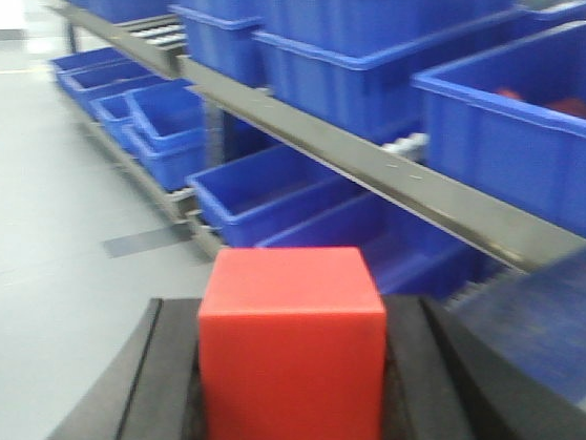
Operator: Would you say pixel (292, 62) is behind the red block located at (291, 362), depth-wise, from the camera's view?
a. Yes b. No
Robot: a
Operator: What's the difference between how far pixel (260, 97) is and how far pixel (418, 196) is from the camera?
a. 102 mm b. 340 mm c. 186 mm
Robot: b
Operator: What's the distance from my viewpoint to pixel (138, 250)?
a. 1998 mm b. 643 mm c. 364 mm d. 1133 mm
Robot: a
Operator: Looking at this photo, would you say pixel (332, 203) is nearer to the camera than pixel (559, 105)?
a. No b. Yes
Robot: a
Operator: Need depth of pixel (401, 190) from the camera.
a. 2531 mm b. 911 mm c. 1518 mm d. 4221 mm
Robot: b
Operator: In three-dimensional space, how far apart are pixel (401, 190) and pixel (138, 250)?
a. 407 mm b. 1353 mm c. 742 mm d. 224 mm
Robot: b
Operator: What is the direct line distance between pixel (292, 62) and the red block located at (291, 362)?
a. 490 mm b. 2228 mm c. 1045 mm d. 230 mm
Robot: c
